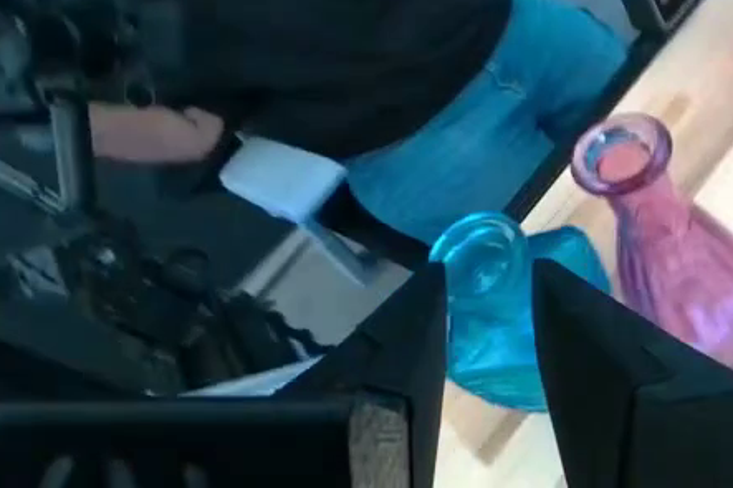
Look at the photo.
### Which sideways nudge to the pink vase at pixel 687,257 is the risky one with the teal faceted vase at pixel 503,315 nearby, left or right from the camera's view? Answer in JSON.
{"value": "left"}

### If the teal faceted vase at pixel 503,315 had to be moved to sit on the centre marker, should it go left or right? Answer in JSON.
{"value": "left"}

